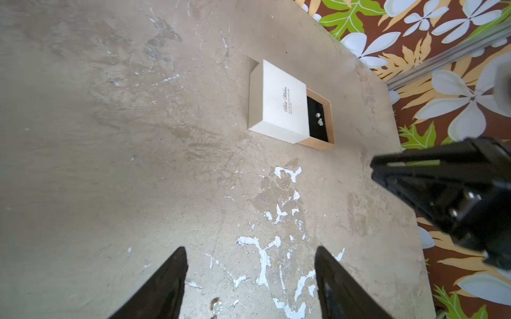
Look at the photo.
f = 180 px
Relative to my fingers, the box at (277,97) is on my right.
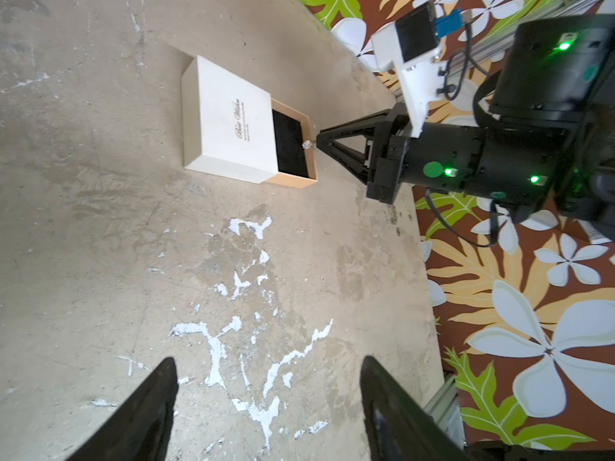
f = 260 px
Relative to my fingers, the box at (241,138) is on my left.
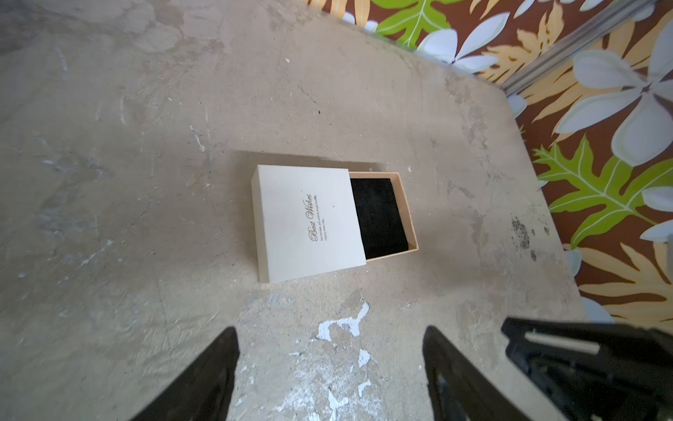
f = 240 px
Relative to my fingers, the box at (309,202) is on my left.
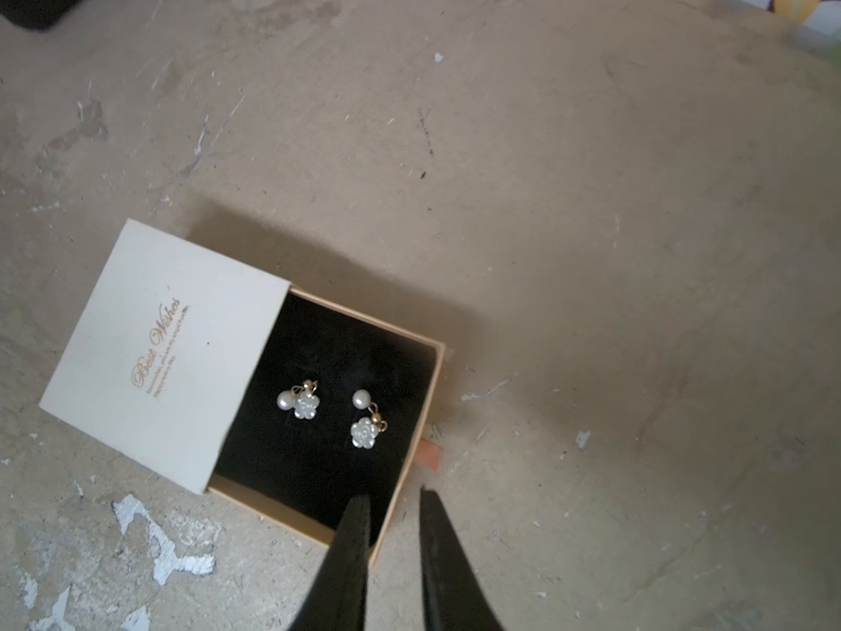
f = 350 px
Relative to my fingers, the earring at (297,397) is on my left.
